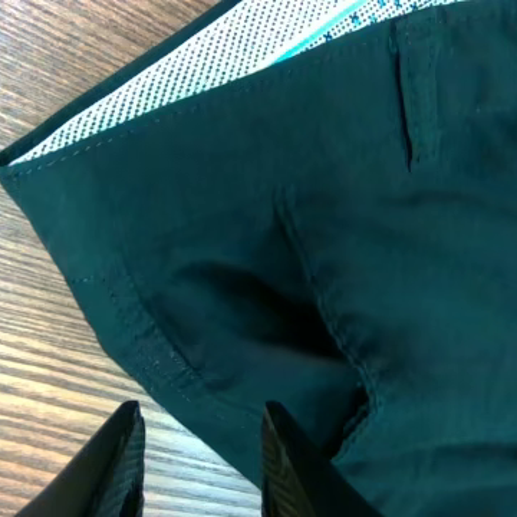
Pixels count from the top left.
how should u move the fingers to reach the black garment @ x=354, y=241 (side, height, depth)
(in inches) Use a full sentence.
Expressed in the hand's own frame, the displacement to the black garment @ x=354, y=241 is 2.2 inches right, 0.1 inches up and 3.5 inches forward.
